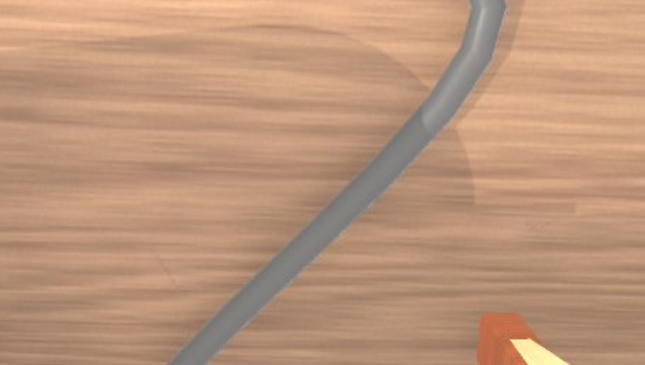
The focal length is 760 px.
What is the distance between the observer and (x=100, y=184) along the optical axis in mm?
137

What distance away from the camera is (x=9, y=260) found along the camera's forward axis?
0.140 meters

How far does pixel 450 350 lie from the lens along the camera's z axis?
6.14 inches

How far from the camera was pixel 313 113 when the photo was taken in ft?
0.452

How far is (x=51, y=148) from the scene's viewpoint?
13.4cm

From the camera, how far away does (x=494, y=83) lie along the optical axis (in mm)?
140
